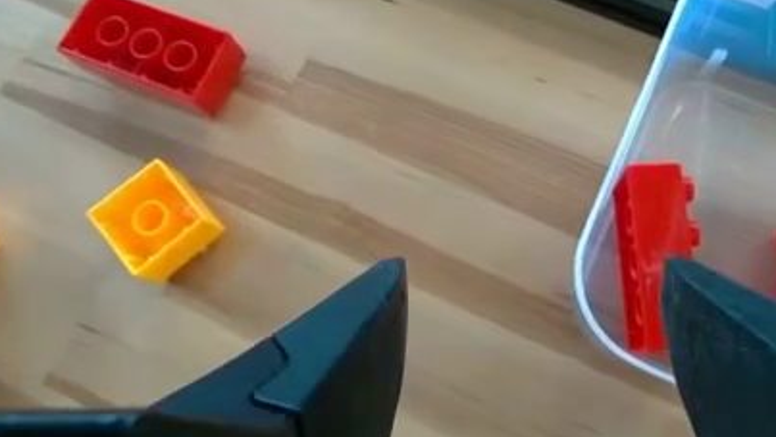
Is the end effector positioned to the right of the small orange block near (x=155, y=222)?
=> yes
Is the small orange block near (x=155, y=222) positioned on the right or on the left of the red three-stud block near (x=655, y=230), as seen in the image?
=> left
